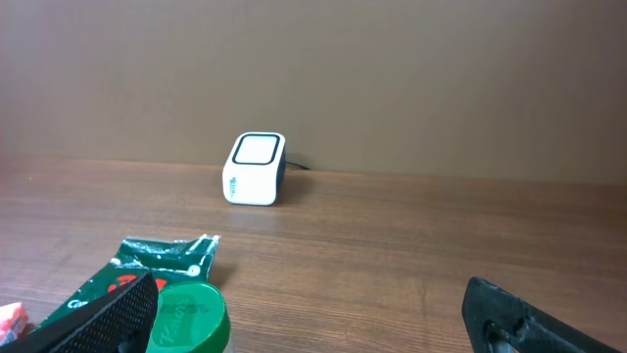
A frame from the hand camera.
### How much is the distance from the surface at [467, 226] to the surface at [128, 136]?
Somewhere around 0.690 m.

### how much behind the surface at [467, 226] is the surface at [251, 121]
Close to 0.171 m.

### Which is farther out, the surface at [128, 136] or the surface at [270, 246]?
The surface at [128, 136] is farther.

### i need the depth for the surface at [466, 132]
Estimated at 0.571 m.

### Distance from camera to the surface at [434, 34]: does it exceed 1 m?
No

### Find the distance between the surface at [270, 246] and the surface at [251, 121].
It's about 0.297 m.

